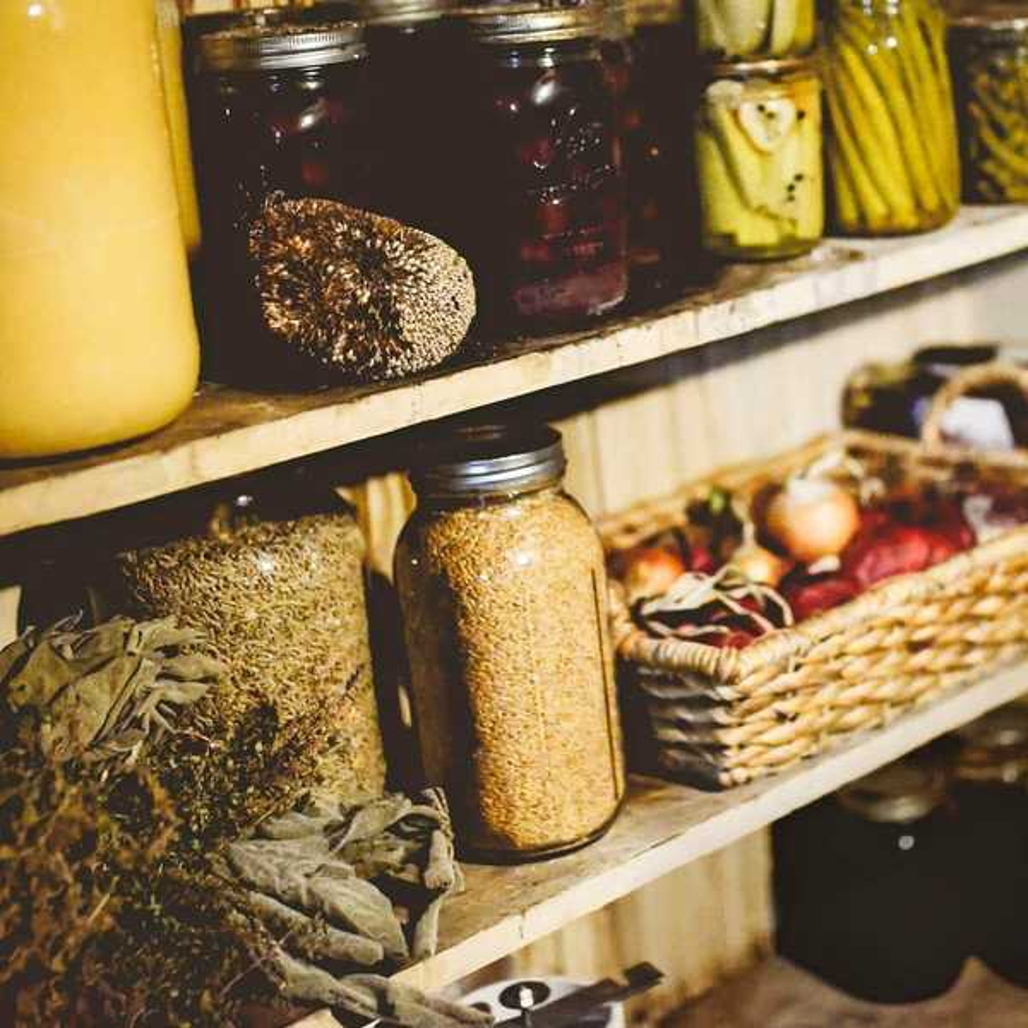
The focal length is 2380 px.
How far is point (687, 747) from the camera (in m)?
1.35
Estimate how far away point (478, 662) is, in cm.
124.0
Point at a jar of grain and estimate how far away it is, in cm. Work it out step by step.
Location: (509, 646)
Edges: (482, 430), (537, 855)
Size in the image = √((537 - 482)² + (855 - 430)²) = 429 px
Actual size ≈ 22.5 cm
Depth = focal length × actual size / size in the image = 2380 × 22.5 / 429 = 124.8 cm
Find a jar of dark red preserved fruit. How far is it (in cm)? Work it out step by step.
Location: (271, 149)
Edges: (220, 376), (302, 26)
Size in the image = √((302 - 220)² + (376 - 26)²) = 359 px
Actual size ≈ 17.5 cm
Depth = focal length × actual size / size in the image = 2380 × 17.5 / 359 = 116.0 cm
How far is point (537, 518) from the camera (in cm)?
123.9
